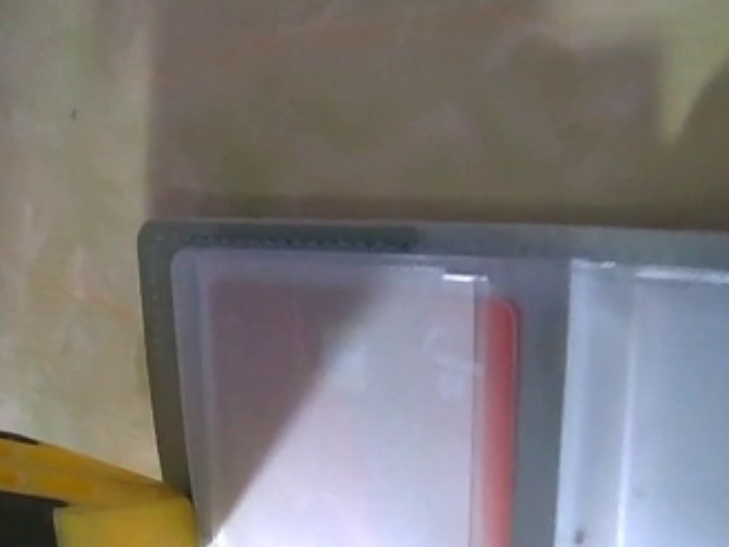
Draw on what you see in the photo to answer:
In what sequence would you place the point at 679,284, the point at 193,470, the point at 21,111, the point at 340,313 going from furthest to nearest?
the point at 21,111
the point at 193,470
the point at 340,313
the point at 679,284

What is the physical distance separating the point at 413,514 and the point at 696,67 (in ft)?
0.231

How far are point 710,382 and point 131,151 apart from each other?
0.369 feet

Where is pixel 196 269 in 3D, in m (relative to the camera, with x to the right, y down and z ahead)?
(-0.030, -0.001, 0.153)

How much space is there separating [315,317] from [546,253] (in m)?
0.037

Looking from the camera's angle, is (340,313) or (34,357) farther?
(34,357)

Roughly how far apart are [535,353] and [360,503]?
0.129 ft

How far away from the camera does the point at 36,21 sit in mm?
180

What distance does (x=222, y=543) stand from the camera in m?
0.158

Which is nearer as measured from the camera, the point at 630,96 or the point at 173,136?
the point at 630,96

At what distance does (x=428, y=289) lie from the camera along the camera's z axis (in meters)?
0.123

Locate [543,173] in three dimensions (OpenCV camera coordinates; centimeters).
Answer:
(2.4, -1.3, 12.3)

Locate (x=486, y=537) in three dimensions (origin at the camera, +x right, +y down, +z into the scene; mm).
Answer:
(17, 38, 123)

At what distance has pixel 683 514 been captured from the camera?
10.9 cm

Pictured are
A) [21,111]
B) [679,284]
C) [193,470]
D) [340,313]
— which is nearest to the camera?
[679,284]

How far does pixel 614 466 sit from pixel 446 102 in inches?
2.18

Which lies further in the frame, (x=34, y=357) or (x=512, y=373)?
(x=34, y=357)

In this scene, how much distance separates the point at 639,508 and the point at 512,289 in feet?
0.105

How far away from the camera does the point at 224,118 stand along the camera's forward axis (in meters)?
0.154

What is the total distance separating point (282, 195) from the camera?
14.9 centimetres

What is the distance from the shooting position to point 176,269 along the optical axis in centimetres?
15.8

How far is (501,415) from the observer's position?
0.392 ft

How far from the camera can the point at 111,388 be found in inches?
7.19
